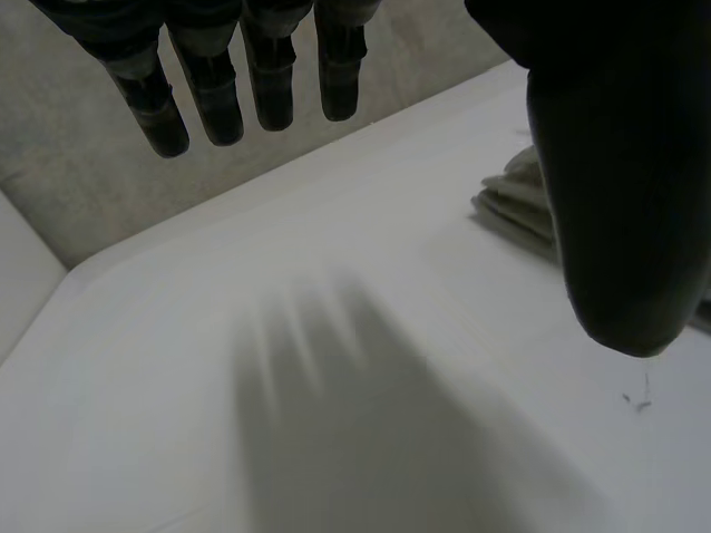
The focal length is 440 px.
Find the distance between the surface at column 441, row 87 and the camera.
The surface at column 441, row 87 is at a depth of 69.3 centimeters.
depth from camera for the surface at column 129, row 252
The surface at column 129, row 252 appears at a camera distance of 56.8 centimeters.
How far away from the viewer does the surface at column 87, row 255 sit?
The camera sees the surface at column 87, row 255 at a depth of 64.3 centimeters.
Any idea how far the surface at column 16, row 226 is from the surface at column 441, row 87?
Measured point to point, the surface at column 16, row 226 and the surface at column 441, row 87 are 63.6 centimeters apart.
